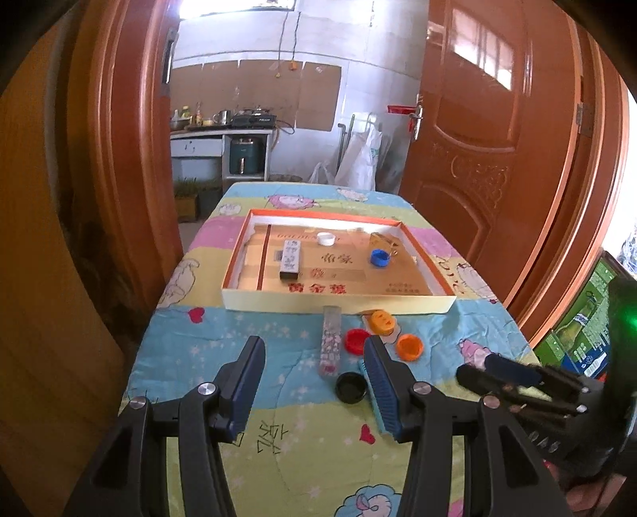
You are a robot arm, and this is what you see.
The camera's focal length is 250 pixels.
1. the spot at <512, 302> or the spot at <418, 292> nearer to camera
Going with the spot at <418, 292>.
2. the spot at <123, 232> or the spot at <230, 231> nearer to camera
Going with the spot at <123, 232>.
3. the spot at <153, 242> or the spot at <292, 466> nearer to camera
Going with the spot at <292, 466>.
4. The spot at <123, 232> from the spot at <230, 231>, distance?
~22.7 centimetres
5. Can you measure the spot at <418, 292> to the spot at <153, 242>?
Just about 37.3 centimetres.
6. Guess how far the spot at <429, 341> is from the lens.
26.6 centimetres.
7. Straight-line distance, the spot at <512, 302> to the spot at <292, 466>?
About 75.2 centimetres apart.
